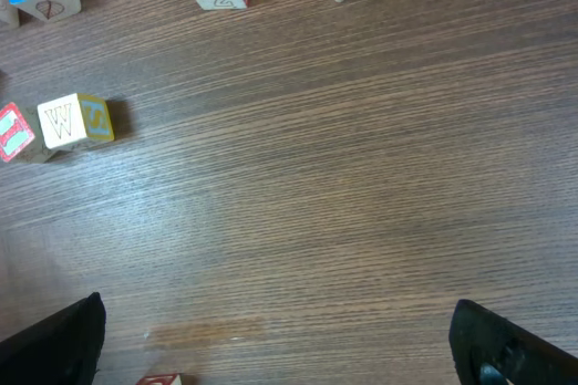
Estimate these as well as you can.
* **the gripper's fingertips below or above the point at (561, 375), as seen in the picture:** above
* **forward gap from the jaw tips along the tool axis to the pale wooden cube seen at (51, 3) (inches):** 8
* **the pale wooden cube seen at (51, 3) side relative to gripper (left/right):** left
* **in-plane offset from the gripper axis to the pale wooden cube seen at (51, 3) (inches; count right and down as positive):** [-6, -3]
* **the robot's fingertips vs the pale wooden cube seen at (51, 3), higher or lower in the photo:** lower
